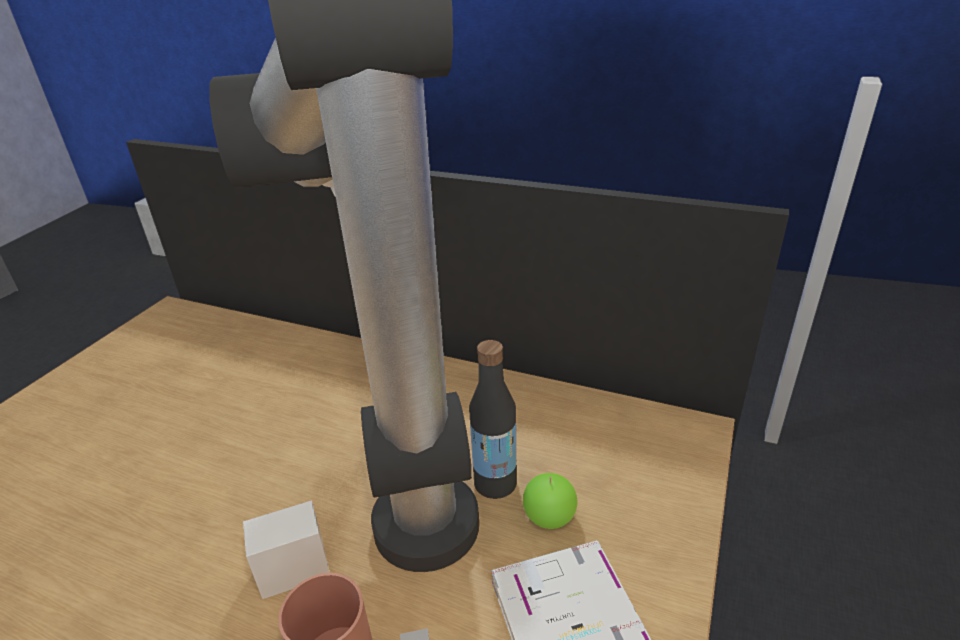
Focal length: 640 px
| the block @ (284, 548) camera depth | 72.0 cm |
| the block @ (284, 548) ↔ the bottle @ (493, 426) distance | 27.9 cm |
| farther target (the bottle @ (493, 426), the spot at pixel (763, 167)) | the spot at pixel (763, 167) |
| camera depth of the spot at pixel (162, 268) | 325.6 cm |
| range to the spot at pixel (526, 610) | 70.2 cm |
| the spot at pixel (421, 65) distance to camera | 43.9 cm |
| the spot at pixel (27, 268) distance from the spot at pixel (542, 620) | 363.0 cm |
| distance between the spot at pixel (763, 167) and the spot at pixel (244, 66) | 254.7 cm |
